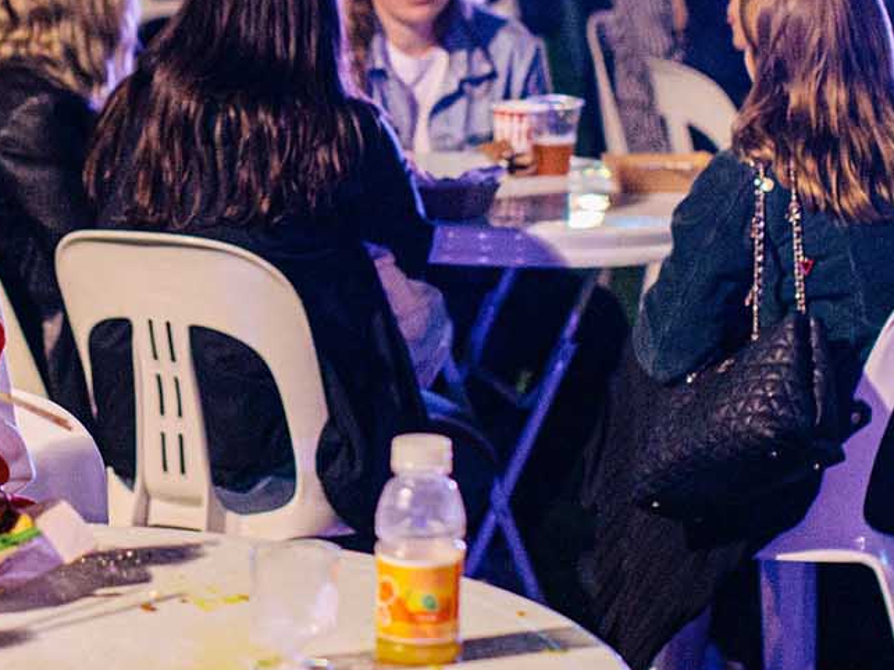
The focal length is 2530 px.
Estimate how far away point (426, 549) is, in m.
2.447
